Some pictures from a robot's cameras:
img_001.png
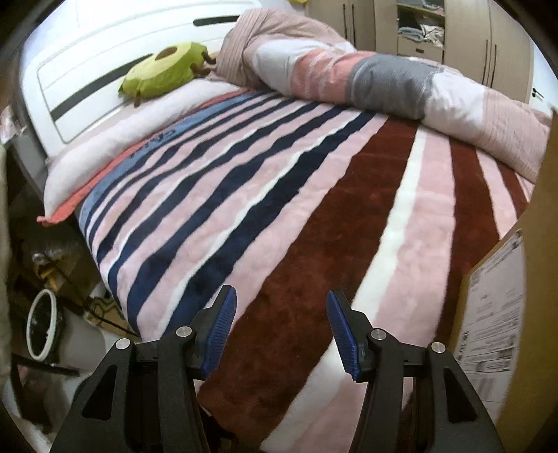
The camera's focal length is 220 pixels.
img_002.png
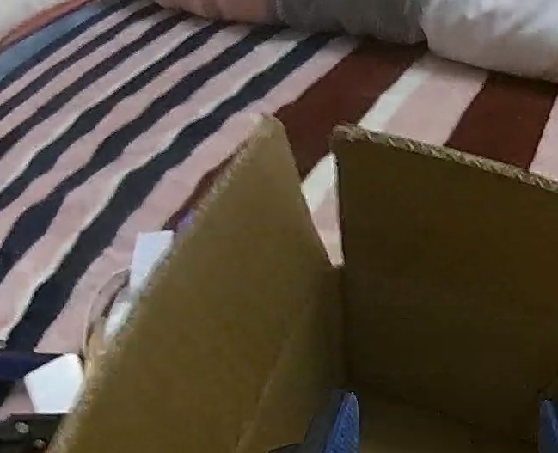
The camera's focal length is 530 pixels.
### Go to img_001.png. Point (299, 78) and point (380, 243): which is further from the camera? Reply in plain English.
Point (299, 78) is further.

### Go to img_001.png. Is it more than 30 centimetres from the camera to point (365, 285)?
No.

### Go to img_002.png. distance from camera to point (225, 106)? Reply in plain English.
It's about 50.6 centimetres away.

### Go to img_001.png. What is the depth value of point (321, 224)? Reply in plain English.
Roughly 21.3 centimetres from the viewpoint.

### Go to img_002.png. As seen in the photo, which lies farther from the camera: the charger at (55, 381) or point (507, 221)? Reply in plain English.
I think the charger at (55, 381).

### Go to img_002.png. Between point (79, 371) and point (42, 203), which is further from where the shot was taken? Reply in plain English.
It's point (42, 203).

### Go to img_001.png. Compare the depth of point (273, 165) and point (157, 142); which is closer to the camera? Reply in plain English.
Point (273, 165), by the look of it.

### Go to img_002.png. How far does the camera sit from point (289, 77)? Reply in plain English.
About 53.8 centimetres from the camera.

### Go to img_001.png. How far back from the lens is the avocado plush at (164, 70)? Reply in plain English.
It's roughly 44.6 centimetres from the lens.

